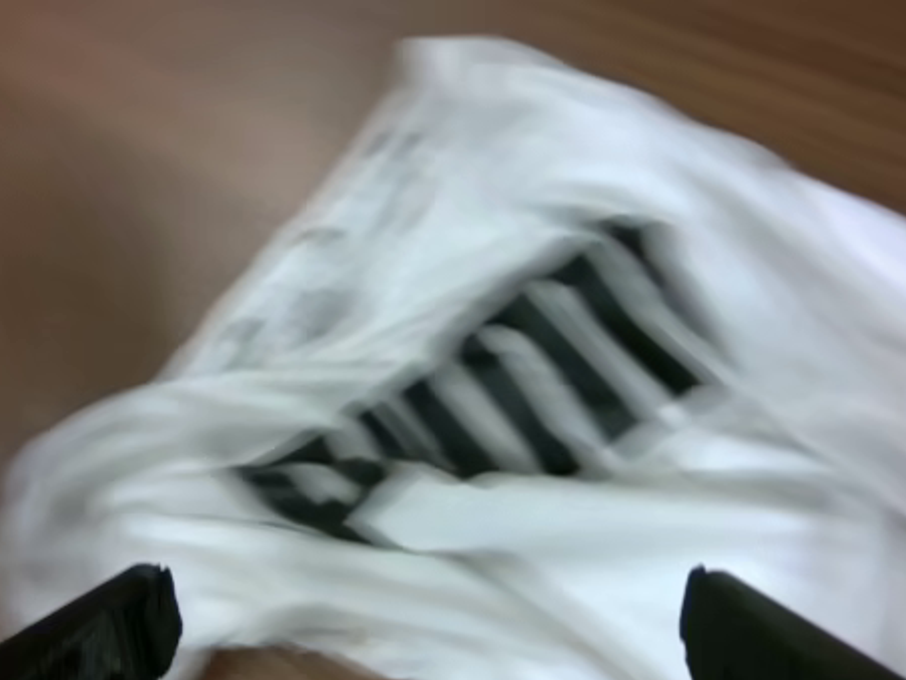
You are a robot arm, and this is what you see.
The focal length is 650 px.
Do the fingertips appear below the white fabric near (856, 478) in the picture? Yes
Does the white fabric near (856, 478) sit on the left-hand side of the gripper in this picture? No
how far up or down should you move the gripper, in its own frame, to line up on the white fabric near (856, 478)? Down by 6.7 cm
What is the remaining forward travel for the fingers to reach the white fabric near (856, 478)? About 12.6 cm
